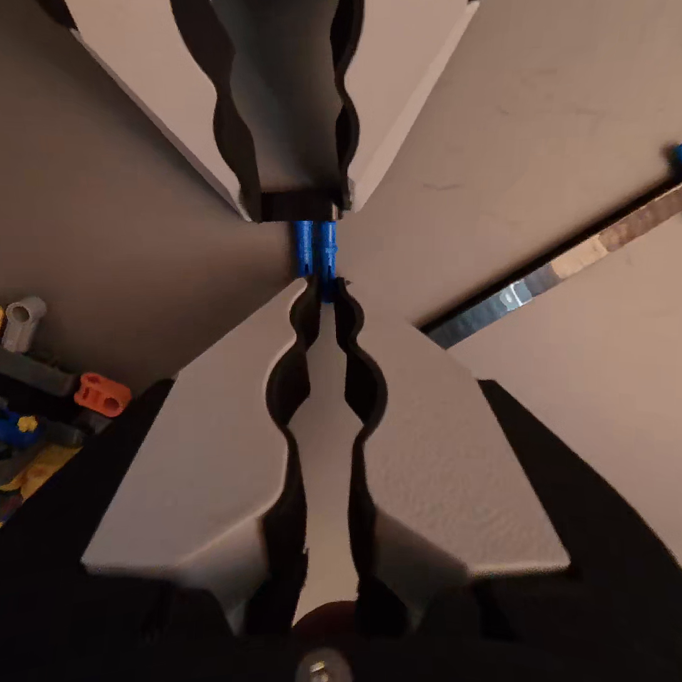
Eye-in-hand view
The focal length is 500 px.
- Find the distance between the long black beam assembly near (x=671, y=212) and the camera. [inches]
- ~5.7 inches.
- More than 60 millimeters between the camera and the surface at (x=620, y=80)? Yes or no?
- Yes.
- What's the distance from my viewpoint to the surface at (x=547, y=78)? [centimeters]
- ~14.1 centimeters.
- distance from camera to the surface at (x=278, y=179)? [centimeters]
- ~14.5 centimeters.
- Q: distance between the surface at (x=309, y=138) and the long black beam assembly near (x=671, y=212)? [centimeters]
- ~10.5 centimeters.
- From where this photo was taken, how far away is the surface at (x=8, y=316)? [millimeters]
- ~141 millimeters.
